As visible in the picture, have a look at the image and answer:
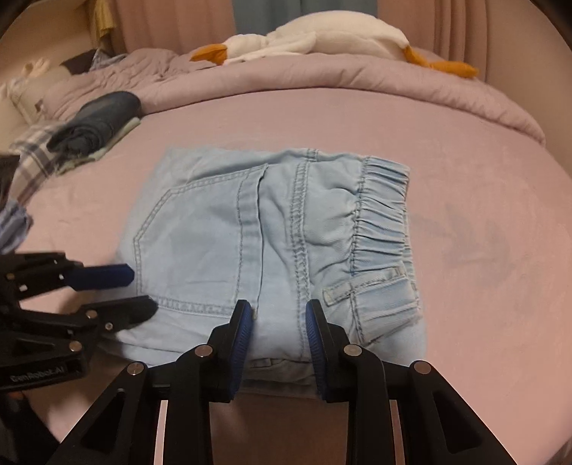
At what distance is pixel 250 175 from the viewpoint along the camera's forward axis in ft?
0.502

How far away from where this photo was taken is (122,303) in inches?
4.21

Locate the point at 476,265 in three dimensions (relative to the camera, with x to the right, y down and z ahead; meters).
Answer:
(0.143, 0.022, 0.130)

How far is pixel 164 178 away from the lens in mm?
186

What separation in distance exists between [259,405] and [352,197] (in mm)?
122

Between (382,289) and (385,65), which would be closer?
(382,289)

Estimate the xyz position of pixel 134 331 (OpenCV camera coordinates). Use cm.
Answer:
(-9.1, 5.8, 10.9)

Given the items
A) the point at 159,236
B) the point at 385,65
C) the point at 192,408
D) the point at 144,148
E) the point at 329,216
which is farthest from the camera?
the point at 385,65

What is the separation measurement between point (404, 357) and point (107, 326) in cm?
15.6

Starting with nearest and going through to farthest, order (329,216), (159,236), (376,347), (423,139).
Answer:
(376,347) → (329,216) → (159,236) → (423,139)

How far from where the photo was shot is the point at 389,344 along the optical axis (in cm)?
9.0

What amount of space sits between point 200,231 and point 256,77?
449mm

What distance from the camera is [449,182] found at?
19.6 cm

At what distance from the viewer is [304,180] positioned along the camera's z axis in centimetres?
14.0

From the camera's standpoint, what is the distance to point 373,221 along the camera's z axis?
0.118m

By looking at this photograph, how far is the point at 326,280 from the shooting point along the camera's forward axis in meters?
0.114

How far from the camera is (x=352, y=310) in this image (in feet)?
0.327

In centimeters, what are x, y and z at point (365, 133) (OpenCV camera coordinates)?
(10.4, -13.1, 27.5)

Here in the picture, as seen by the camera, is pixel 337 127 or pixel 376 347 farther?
pixel 337 127

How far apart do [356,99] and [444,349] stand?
424 millimetres

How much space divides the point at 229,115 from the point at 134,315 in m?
0.366

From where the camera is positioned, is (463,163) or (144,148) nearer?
(463,163)

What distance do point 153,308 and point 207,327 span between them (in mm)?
42
